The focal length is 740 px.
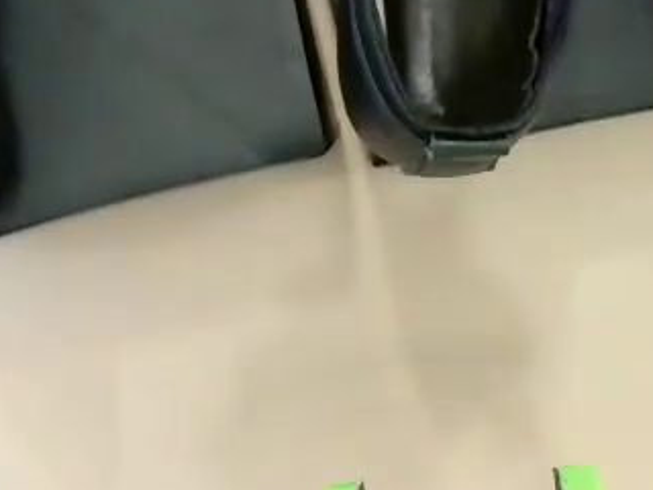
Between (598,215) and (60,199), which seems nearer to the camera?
(60,199)

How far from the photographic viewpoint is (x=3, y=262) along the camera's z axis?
1.288 feet

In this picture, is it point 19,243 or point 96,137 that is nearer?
point 96,137

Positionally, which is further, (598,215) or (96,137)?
(598,215)

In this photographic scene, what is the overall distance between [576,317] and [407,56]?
176 mm

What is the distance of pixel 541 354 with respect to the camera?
0.362m

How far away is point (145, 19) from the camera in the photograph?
0.982ft

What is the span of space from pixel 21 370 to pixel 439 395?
0.767 ft

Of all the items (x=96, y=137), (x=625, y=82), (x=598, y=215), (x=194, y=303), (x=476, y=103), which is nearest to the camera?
(x=476, y=103)

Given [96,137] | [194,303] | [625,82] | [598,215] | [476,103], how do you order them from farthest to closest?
[194,303]
[598,215]
[96,137]
[625,82]
[476,103]

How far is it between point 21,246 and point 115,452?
124 millimetres

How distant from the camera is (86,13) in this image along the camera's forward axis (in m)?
0.300

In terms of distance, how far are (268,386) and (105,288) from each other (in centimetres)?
10.2

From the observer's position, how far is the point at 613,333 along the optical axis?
0.358 metres

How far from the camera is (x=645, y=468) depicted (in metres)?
0.358

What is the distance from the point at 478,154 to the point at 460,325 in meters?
0.166

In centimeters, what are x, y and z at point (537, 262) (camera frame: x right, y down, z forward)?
(10.5, 0.8, 36.1)

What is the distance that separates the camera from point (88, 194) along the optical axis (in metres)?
0.319

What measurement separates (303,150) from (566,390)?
0.183 metres

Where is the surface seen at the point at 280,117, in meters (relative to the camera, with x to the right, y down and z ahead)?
(-0.020, -0.053, 0.305)

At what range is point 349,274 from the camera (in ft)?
1.220

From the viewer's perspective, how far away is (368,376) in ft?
1.223

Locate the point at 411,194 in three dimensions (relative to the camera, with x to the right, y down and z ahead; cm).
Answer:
(4.2, -2.5, 36.7)
